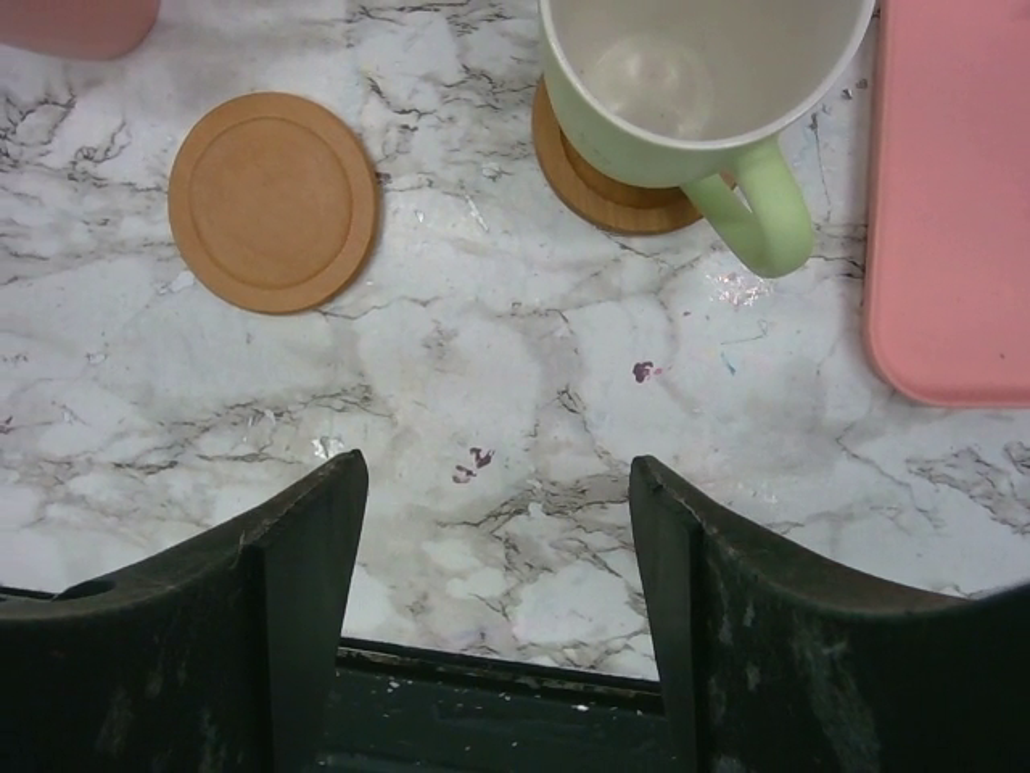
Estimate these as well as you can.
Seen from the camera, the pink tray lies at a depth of 252 millimeters.
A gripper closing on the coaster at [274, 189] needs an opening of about 89 millimeters.
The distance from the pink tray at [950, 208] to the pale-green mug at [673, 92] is 121 millimeters.
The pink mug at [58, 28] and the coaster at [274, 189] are 87 millimeters apart.
